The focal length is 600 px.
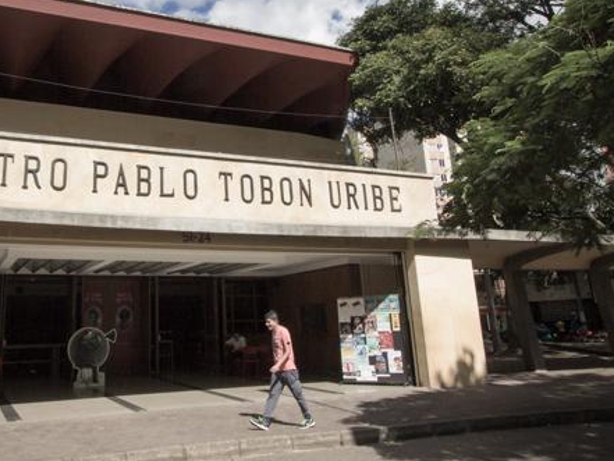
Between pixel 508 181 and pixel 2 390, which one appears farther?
pixel 2 390

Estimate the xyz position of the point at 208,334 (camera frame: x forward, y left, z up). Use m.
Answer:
(17.17, 2.88, -2.93)

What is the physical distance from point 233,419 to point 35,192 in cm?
454

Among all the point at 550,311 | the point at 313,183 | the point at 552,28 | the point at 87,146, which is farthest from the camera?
the point at 550,311

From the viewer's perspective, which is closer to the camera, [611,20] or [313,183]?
[611,20]

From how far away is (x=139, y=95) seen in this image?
1406 centimetres

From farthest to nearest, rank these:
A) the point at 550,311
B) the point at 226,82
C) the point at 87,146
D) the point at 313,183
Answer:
the point at 550,311, the point at 226,82, the point at 313,183, the point at 87,146

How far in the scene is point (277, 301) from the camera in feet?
57.3

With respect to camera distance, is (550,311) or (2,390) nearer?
(2,390)

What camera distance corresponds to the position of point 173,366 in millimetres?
17176

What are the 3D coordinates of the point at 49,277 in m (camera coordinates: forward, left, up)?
(15.04, 6.72, -1.24)

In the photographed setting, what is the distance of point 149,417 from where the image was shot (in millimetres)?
9263

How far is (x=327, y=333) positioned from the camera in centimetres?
1560

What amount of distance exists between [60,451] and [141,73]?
9.38 metres

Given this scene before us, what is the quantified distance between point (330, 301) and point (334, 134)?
16.9ft

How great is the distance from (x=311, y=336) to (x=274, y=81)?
22.0 ft

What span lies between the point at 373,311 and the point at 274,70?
6357 mm

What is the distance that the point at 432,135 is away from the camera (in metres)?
22.1

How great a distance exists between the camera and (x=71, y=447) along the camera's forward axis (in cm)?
697

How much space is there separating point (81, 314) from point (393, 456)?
10411mm

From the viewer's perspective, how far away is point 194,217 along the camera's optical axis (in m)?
10.1

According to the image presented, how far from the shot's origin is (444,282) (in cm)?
1308

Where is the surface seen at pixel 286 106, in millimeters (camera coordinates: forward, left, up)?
(15957, 615, 3322)
